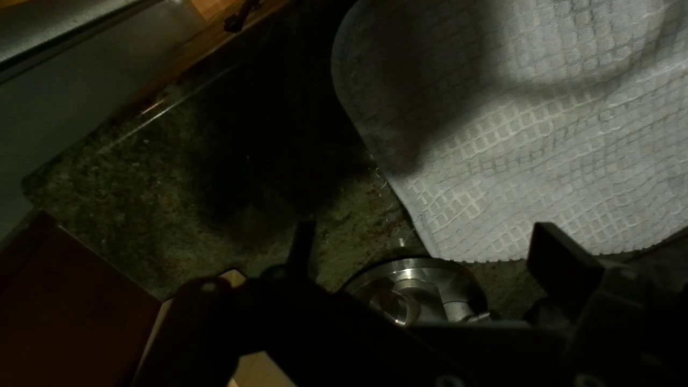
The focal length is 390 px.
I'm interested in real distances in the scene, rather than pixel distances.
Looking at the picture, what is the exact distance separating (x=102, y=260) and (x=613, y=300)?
1.579ft

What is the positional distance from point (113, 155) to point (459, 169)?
12.59 inches

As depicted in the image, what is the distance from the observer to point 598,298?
97 mm

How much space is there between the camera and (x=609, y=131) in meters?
0.37

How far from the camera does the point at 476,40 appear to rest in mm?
308

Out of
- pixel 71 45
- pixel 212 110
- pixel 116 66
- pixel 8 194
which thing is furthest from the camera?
pixel 116 66

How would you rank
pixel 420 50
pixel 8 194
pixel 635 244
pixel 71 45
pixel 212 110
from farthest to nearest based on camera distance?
1. pixel 71 45
2. pixel 635 244
3. pixel 8 194
4. pixel 212 110
5. pixel 420 50

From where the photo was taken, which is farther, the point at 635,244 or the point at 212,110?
the point at 635,244

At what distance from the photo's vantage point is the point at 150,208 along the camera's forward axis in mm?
397

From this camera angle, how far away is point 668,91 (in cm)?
34.5

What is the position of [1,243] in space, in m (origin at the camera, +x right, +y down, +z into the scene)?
(-0.305, 0.043, 0.348)

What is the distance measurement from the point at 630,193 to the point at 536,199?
100 millimetres

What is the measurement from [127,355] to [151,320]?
0.05 metres

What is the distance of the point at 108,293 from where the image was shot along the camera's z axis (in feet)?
1.40

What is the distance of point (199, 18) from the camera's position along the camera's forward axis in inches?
47.43

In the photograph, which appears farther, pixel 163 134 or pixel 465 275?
pixel 465 275

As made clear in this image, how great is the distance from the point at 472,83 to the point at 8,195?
1.474ft

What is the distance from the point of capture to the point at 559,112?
1.156 ft

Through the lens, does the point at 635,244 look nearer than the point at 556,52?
No

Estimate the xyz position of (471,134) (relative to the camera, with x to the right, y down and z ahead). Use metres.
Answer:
(0.113, -0.054, 0.358)

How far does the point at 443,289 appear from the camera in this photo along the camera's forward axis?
461mm

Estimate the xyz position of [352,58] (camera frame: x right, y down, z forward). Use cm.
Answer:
(0.4, -10.7, 30.9)

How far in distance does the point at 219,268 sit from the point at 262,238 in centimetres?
6.9
